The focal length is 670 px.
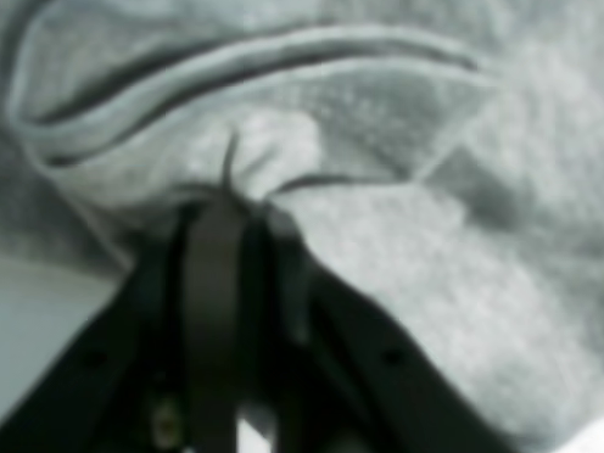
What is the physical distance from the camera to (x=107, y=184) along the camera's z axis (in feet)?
0.36

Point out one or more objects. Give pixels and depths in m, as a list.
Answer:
- T-shirt (560, 98): 0.128 m

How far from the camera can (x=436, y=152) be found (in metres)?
0.12

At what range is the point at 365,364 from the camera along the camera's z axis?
8.1 cm

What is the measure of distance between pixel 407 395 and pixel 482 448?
0.035 ft

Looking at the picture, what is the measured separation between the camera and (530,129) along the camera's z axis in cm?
12.7

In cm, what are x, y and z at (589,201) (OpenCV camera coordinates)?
(5.4, -0.4, 13.3)

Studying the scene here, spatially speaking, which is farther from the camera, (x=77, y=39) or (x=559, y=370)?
(x=559, y=370)

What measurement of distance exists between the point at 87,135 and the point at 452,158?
0.07 metres

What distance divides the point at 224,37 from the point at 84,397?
2.47 inches

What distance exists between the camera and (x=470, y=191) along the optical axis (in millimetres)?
131

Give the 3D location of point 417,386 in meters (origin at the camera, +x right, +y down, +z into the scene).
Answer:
(0.013, 0.019, 0.078)

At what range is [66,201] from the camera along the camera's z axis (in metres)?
0.11

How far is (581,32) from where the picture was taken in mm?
126

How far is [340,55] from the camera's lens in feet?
0.37

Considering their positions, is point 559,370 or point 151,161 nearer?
point 151,161

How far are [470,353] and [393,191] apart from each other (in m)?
0.04
